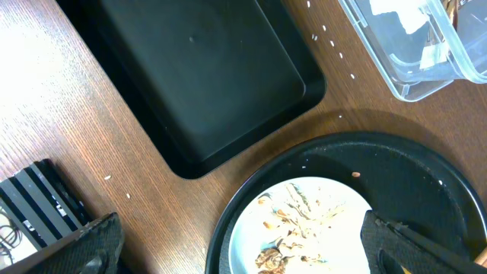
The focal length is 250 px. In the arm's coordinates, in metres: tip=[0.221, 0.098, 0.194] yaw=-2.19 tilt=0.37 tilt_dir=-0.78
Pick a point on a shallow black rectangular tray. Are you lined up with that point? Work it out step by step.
Shallow black rectangular tray: at (207, 61)
Spot straight below the gripper: (233, 152)
Error right in the picture ≈ -0.030 m
Error up in the picture ≈ 0.105 m
Picture right, in the arm's axes = (cos(yaw), sin(yaw)) = (cos(-2.19), sin(-2.19)) = (-0.580, -0.814)
Picture up, in the arm's axes = (-sin(yaw), cos(yaw)) = (0.814, -0.580)
Move = error right × picture right + error up × picture up = -0.030 × (-0.580, -0.814) + 0.105 × (0.814, -0.580) = (0.103, -0.036) m
Goal = tip + move = (0.221, 0.098) + (0.103, -0.036) = (0.324, 0.062) m
Distance to move = √(0.103² + (-0.036)²) = 0.109 m
Lined up (within 0.02 m)? 0.109 ≥ 0.02, so no
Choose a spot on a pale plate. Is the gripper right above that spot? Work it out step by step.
Pale plate: at (344, 252)
Spot straight below the gripper: (233, 152)
Error right in the picture ≈ 0.142 m
Error up in the picture ≈ -0.132 m
Picture right, in the arm's axes = (cos(yaw), sin(yaw)) = (cos(-2.19), sin(-2.19)) = (-0.580, -0.814)
Picture up, in the arm's axes = (-sin(yaw), cos(yaw)) = (0.814, -0.580)
Move = error right × picture right + error up × picture up = 0.142 × (-0.580, -0.814) + (-0.132) × (0.814, -0.580) = (-0.190, -0.039) m
Goal = tip + move = (0.221, 0.098) + (-0.190, -0.039) = (0.031, 0.059) m
Distance to move = √((-0.190)² + (-0.039)²) = 0.194 m
Lined up (within 0.02 m)? 0.194 ≥ 0.02, so no
